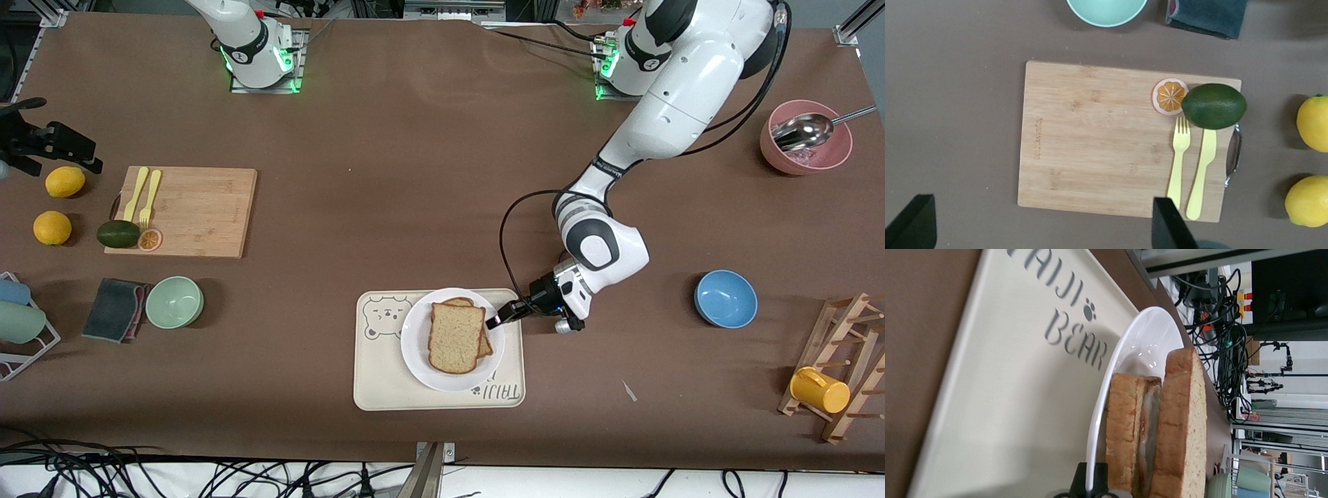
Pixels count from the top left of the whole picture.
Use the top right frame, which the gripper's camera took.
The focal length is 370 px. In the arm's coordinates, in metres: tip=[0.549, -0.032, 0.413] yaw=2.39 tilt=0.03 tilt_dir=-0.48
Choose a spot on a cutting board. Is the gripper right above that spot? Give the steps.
Cutting board: pixel (1093, 138)
Going straight down, the gripper lands at: (1070, 78)
Error right in the image ≈ 0.036 m
Error up in the image ≈ -0.095 m
Image right, in the arm's axes = (cos(yaw), sin(yaw)) = (cos(2.39), sin(2.39)) = (-0.731, 0.683)
Image up, in the arm's axes = (-sin(yaw), cos(yaw)) = (-0.683, -0.731)
Move = error right × image right + error up × image up = 0.036 × (-0.731, 0.683) + (-0.095) × (-0.683, -0.731) = (0.039, 0.094) m
New position = tip + move = (0.549, -0.032) + (0.039, 0.094) = (0.588, 0.062) m
Distance to move = √(0.039² + 0.094²) = 0.102 m
Lined up (within 0.02 m)? 0.102 ≥ 0.02, so no
